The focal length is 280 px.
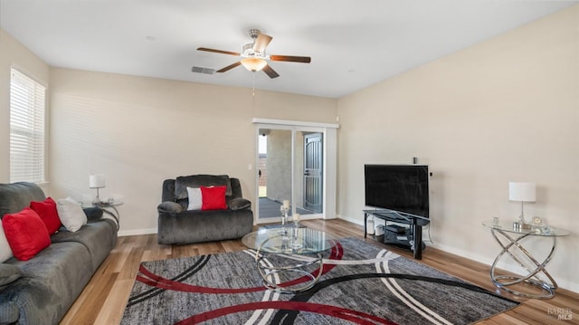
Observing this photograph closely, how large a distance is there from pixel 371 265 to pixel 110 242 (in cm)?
336

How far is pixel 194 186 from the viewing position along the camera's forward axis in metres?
4.82

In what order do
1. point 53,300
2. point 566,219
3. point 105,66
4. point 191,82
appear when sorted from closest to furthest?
point 53,300 < point 566,219 < point 105,66 < point 191,82

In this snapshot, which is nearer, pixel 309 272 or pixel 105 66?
pixel 309 272

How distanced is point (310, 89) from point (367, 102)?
117cm

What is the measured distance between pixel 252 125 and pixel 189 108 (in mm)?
1244

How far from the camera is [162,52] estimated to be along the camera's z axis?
152 inches

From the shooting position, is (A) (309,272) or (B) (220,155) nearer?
(A) (309,272)

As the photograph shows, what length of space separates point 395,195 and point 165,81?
14.5 feet

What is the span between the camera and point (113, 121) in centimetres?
479

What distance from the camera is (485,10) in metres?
2.83

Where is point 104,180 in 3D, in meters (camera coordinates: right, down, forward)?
(-2.78, 0.27, 4.24)

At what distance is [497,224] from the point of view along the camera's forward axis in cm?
300

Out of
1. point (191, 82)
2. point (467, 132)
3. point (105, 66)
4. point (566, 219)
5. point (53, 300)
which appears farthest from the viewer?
point (191, 82)

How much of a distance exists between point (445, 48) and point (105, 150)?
544 cm

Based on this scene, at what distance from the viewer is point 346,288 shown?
2.84m

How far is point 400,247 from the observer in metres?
4.13

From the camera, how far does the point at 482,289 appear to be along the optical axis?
2.81 meters

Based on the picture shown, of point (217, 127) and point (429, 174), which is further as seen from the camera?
point (217, 127)

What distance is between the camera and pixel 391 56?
13.2 ft

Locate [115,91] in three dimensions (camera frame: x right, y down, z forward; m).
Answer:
(-2.96, -1.20, 4.80)

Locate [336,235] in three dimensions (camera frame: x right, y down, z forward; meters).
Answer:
(0.81, 1.27, 4.90)
